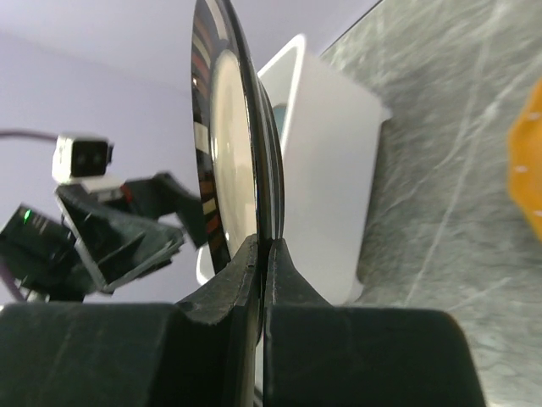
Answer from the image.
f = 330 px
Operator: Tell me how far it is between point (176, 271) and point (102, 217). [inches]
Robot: 27.3
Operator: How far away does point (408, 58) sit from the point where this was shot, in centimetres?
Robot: 47.3
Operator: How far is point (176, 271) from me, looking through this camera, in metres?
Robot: 0.927
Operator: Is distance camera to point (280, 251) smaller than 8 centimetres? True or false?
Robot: False.
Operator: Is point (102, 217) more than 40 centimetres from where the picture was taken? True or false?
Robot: False.
